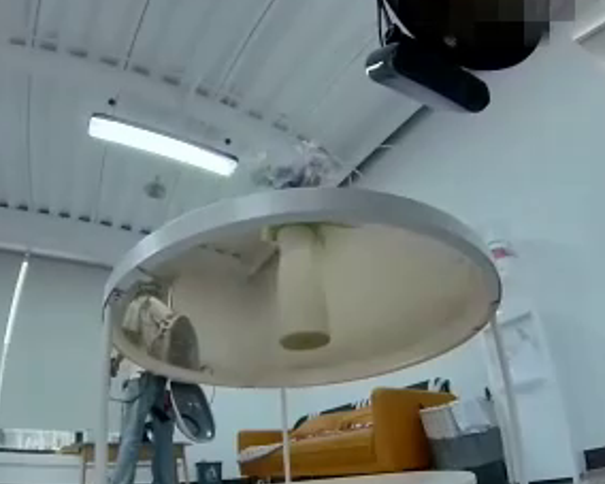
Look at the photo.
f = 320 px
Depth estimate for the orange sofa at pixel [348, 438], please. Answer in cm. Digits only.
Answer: 135.5
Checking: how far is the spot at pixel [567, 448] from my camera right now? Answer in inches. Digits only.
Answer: 34.0
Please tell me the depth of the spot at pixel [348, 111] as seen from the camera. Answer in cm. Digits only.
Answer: 289.9
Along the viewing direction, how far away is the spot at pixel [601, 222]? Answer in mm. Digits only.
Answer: 1366
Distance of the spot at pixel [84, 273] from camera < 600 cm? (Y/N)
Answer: Y
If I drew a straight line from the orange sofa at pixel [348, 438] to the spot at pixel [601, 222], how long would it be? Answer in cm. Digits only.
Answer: 175.3
